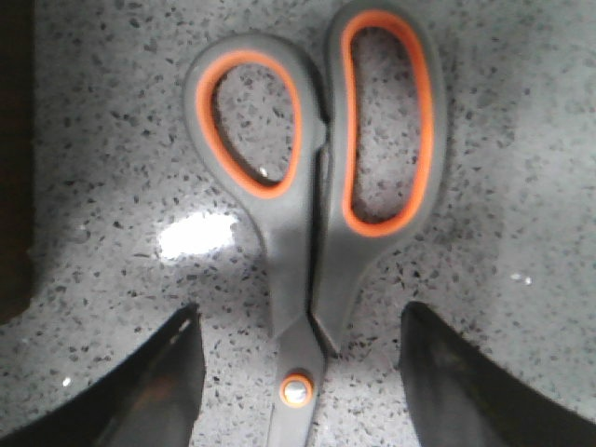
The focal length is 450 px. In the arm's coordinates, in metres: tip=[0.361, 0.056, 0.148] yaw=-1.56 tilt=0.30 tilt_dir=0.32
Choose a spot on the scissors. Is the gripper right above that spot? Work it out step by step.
Scissors: at (313, 277)
Going straight down, the gripper lands at: (311, 308)
Gap right in the image ≈ 0.000 m
Gap up in the image ≈ 0.010 m
Image right, in the arm's axes = (cos(yaw), sin(yaw)) = (cos(-1.56), sin(-1.56)) = (0.011, -1.000)
Image up, in the arm's axes = (-sin(yaw), cos(yaw)) = (1.000, 0.011)
Move = gap right * image right + gap up * image up = 0.000 * (0.011, -1.000) + 0.010 * (1.000, 0.011) = (0.010, 0.000) m
New position = tip + move = (0.361, 0.056) + (0.010, 0.000) = (0.371, 0.056) m
Length of the move = sqrt(0.010^2 + 0.000^2) = 0.010 m
Lined up (within 0.02 m)? 0.010 < 0.02, so yes
